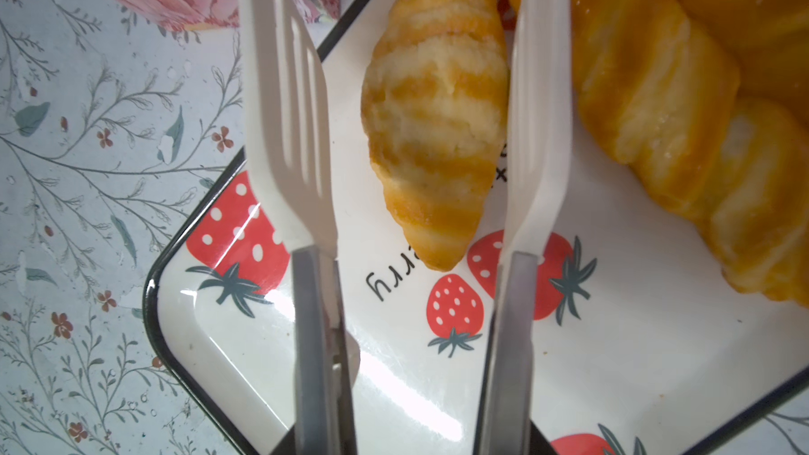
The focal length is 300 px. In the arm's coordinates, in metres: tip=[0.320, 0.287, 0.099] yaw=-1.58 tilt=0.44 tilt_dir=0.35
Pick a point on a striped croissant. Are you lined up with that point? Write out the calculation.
Striped croissant: at (434, 120)
Going straight down, the gripper lands at: (438, 331)
Error right in the picture ~ 0.002 m
Error up in the picture ~ 0.094 m
Picture right, in the arm's axes = (cos(yaw), sin(yaw)) = (cos(-1.58), sin(-1.58)) = (-0.009, -1.000)
Picture up, in the arm's axes = (-sin(yaw), cos(yaw)) = (1.000, -0.009)
Move = error right * picture right + error up * picture up = 0.002 * (-0.009, -1.000) + 0.094 * (1.000, -0.009) = (0.094, -0.003) m
Goal = tip + move = (0.320, 0.287) + (0.094, -0.003) = (0.414, 0.284) m
Length of the move = sqrt(0.094**2 + (-0.003)**2) = 0.094 m
Lined up (within 0.02 m)? 0.094 >= 0.02, so no
